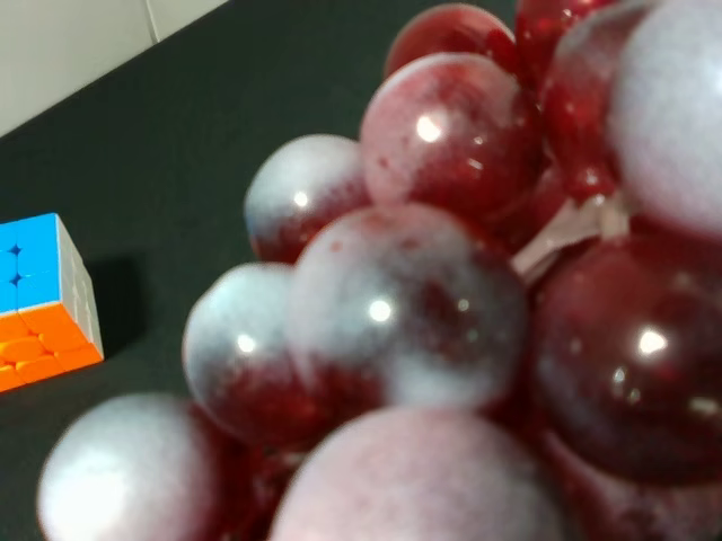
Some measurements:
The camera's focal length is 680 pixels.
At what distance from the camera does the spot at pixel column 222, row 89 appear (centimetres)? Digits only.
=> 48.0
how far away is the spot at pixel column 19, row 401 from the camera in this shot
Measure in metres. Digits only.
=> 0.335
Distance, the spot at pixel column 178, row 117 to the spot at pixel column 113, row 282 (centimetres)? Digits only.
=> 13.8
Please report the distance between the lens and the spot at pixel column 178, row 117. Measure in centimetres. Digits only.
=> 46.3
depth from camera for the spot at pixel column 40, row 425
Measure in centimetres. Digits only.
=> 32.8
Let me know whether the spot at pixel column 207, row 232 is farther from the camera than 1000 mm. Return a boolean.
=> False
